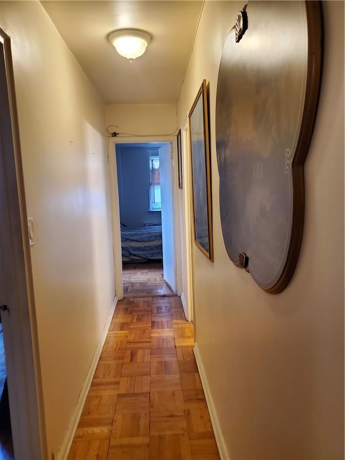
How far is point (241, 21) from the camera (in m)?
0.885
